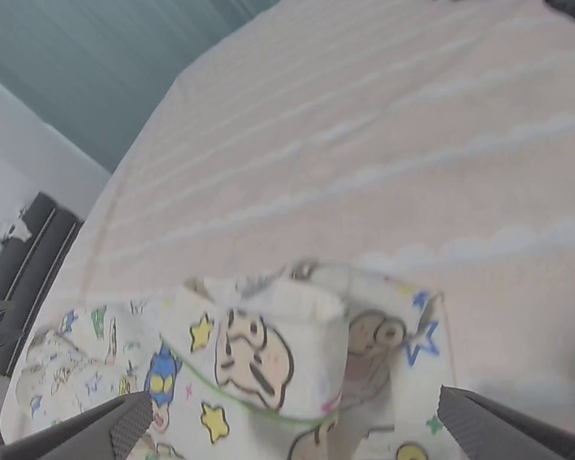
- need distance the surface at (x=567, y=293) to the surface at (x=178, y=39)
In cm, please.
- about 183.4 centimetres
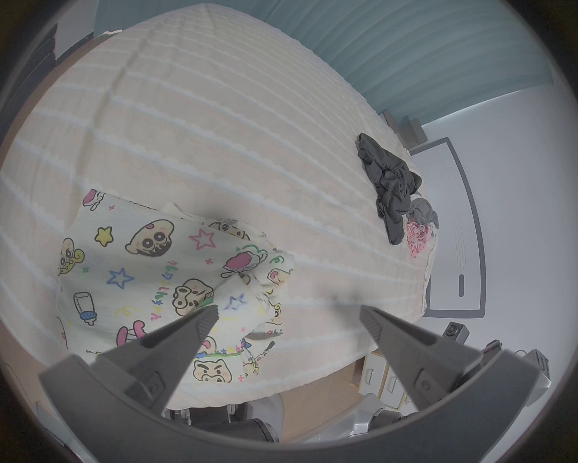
- need distance the surface at (x=254, y=152) to the surface at (x=394, y=152)
In cm, please.
- about 101.7 centimetres
